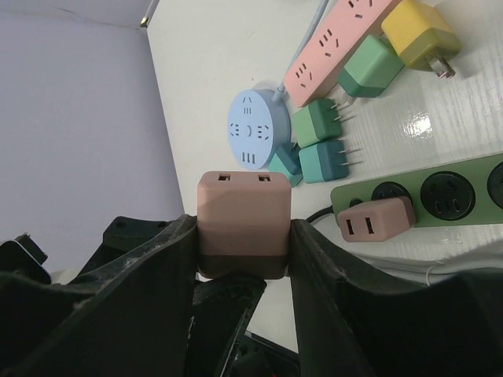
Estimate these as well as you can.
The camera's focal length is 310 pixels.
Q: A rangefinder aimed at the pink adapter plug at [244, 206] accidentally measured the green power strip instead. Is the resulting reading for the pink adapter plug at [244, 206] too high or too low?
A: too high
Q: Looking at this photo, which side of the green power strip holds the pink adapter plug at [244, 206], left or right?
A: left
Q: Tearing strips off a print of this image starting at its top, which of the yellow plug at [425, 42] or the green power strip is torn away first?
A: the yellow plug
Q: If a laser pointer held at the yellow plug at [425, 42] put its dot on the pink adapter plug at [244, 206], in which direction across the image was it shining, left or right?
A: left
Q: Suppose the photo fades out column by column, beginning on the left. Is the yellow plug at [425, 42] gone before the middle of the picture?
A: no
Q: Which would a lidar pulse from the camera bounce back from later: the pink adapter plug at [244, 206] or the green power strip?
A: the green power strip
